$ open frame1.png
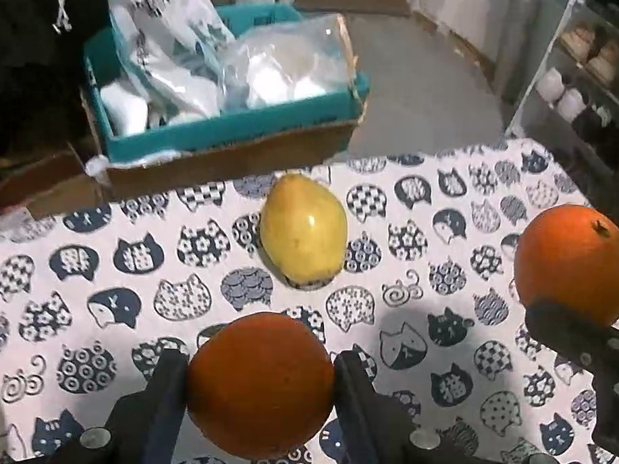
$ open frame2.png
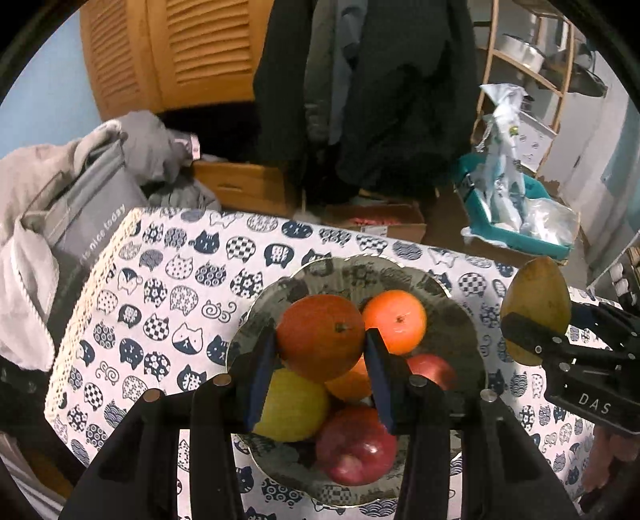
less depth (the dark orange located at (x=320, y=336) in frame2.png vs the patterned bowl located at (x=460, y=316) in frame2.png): the dark orange
